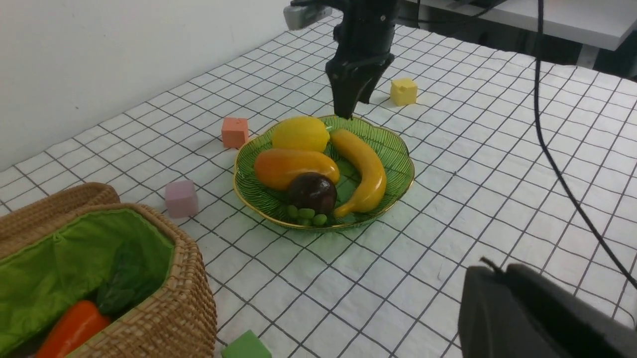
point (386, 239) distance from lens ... 57.3 centimetres
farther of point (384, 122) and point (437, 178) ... point (384, 122)
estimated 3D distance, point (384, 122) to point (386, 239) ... 27.7 centimetres
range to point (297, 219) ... 55.7 centimetres
